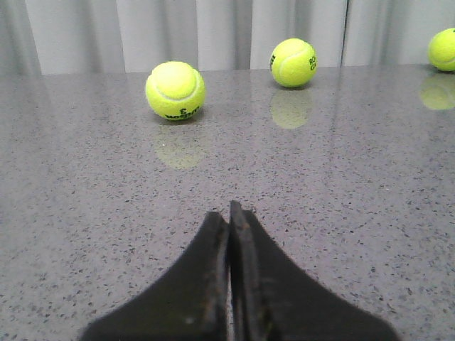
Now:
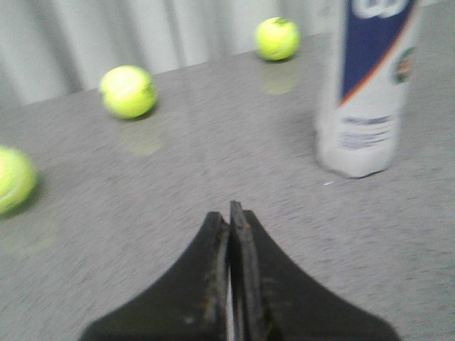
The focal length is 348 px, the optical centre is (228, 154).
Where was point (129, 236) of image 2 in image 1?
[278, 151]
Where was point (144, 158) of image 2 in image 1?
[297, 110]
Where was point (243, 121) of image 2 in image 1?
[402, 103]
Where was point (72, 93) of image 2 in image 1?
[235, 69]
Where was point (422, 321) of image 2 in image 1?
out of view
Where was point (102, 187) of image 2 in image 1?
[257, 121]
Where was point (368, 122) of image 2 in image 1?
out of view
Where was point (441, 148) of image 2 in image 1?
out of view
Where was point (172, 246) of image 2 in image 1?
[320, 164]
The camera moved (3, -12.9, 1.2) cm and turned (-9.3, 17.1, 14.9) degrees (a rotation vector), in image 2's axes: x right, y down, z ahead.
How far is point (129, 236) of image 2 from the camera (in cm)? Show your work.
Match in image 1: (278, 151)
Lens distortion: small
Without the rotation = (278, 151) rotated by (9.3, -17.1, -14.9) degrees = (164, 95)
Parallax in y = 95 - 236 = -141 px
Pixels from centre = 95 - 154 = -59 px
Depth = (focal length · move down - pixels from centre · move ahead) / parallax = (348 · (-12.9) - (-59) · 1.2) / (-141) = (-4489.2 - (-70.8)) / (-141) = -4418.4 / (-141) = 31.3 cm
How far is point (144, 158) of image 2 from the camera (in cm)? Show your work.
Match in image 1: (297, 110)
Lens distortion: small
Without the rotation = (297, 110) rotated by (9.3, -17.1, -14.9) degrees = (172, 49)
Parallax in y = 49 - 158 = -109 px
Pixels from centre = 49 - 154 = -105 px
Depth = (focal length · move down - pixels from centre · move ahead) / parallax = (348 · (-12.9) - (-105) · 1.2) / (-109) = (-4489.2 - (-126)) / (-109) = -4363.2 / (-109) = 40.0 cm
